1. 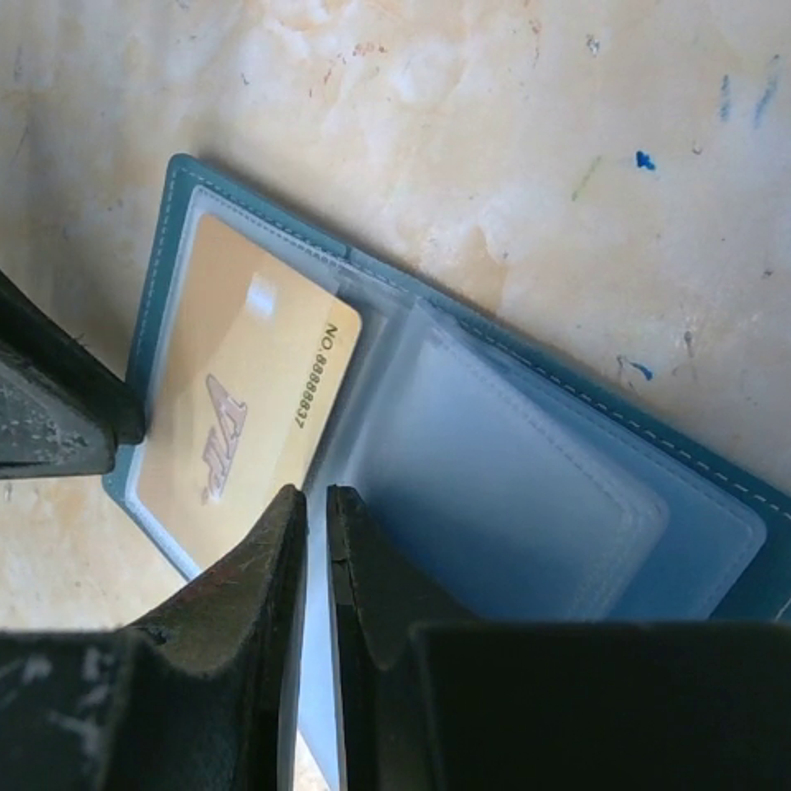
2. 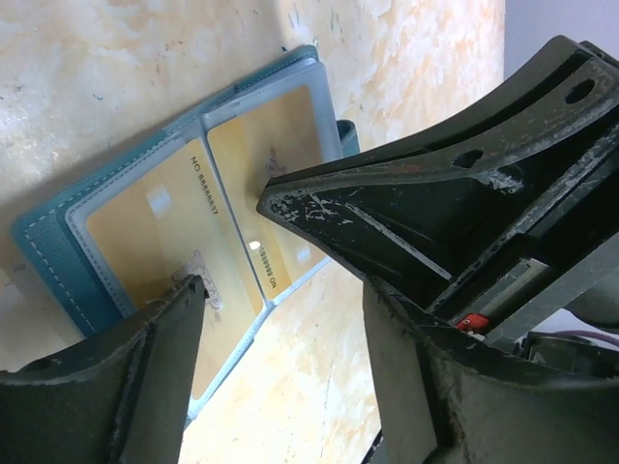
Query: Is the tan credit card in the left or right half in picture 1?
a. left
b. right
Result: a.
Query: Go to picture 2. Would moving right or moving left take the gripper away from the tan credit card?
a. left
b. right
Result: b.
